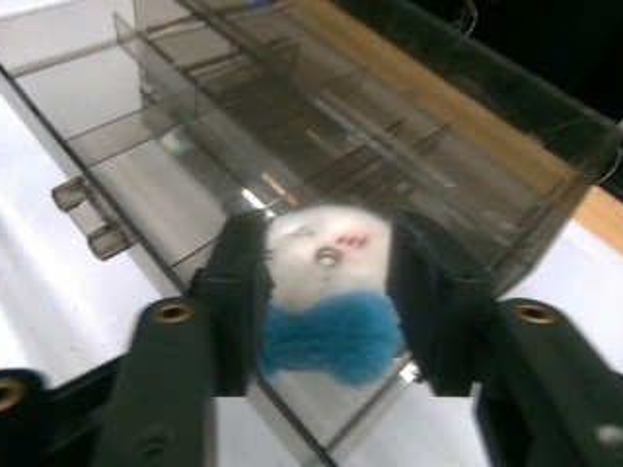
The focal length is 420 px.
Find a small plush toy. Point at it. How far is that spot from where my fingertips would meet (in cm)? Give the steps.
Where the fingertips would meet: at (328, 257), depth ≈ 11.2 cm
Small plush toy: at (331, 335), depth ≈ 9.9 cm
Forward = object depth - fingertip depth = 9.9 - 11.2 = -1.3 cm
Right of the fingertips ≈ 0.0 cm
Down from the fingertips ≈ 1.7 cm
Straight-line distance = √(forward² + right² + down²) = √((-1.3)² + 0.0² + 1.7²) = 2.1 cm
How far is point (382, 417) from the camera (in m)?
0.203
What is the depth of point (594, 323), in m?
0.263
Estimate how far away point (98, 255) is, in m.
0.141
